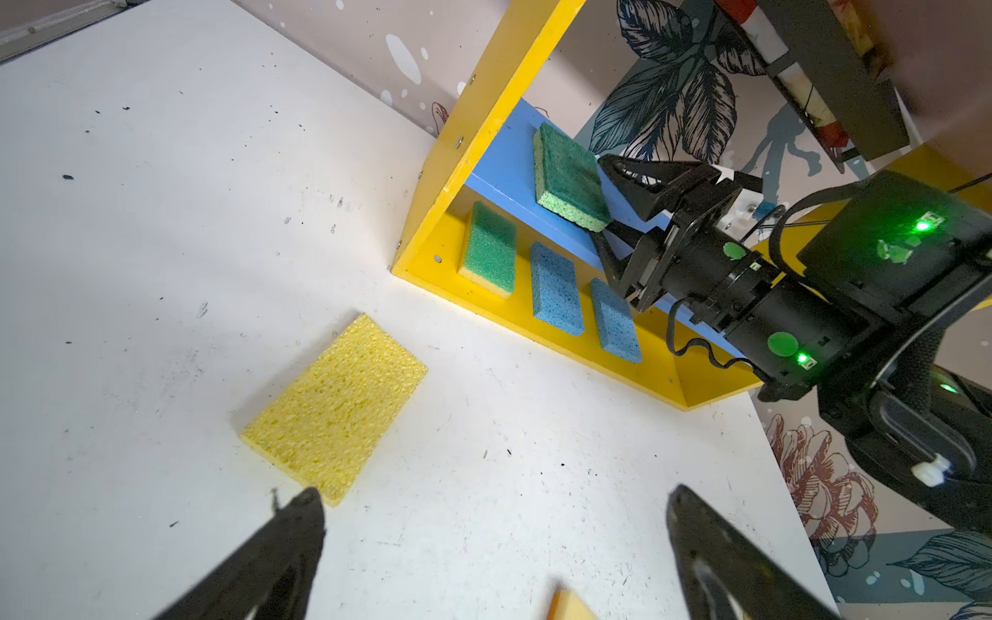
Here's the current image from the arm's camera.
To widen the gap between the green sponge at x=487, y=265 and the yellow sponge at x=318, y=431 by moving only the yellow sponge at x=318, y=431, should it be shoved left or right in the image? left
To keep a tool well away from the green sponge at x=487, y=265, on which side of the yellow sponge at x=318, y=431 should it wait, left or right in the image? left
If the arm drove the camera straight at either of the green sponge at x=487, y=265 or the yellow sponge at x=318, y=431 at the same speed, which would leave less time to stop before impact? the yellow sponge
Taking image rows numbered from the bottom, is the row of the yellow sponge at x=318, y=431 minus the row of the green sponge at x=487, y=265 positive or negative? negative
